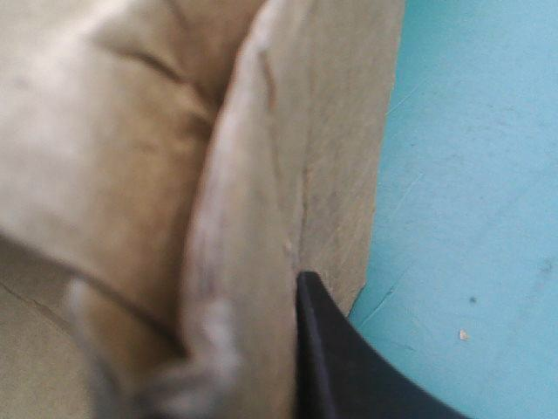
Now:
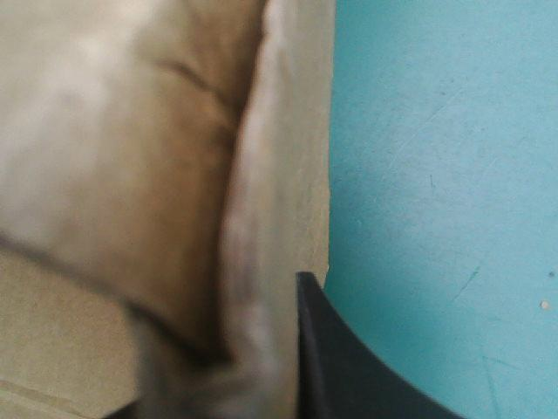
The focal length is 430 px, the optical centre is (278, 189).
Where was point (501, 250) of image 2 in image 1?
[419, 270]
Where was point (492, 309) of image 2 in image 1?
[404, 336]
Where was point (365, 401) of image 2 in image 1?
on the gripper
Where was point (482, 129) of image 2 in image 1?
[408, 144]
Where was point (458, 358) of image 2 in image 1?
hidden
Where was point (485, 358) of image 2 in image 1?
hidden
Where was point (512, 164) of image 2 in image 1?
[436, 180]
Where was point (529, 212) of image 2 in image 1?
[451, 230]
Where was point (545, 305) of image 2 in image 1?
[463, 336]
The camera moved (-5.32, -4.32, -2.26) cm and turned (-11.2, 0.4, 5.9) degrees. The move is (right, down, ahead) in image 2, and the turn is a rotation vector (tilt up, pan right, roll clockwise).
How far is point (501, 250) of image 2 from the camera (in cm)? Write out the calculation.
Match in image 1: (419, 270)
Lens distortion: small
With the camera's turn undone = (419, 270) rotated by (11.2, -0.4, -5.9) degrees = (417, 171)
Shift in x = 417 − 501 = -84 px
Pixels from centre = 417 − 278 = 139 px
Depth = (focal length × move right − pixels from centre × move ahead) / shift = (430 × (-5.32) − 139 × (-2.26)) / (-84) = (-2287.6 − (-314.14)) / (-84) = -1973.46 / (-84) = 23.5 cm
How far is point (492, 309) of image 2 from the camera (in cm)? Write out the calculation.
Match in image 1: (404, 336)
Lens distortion: small
With the camera's turn undone = (404, 336) rotated by (11.2, -0.4, -5.9) degrees = (405, 234)
Shift in x = 405 − 492 = -87 px
Pixels from centre = 405 − 278 = 127 px
Depth = (focal length × move right − pixels from centre × move ahead) / shift = (430 × (-5.32) − 127 × (-2.26)) / (-87) = (-2287.6 − (-287.02)) / (-87) = -2000.58 / (-87) = 23.0 cm
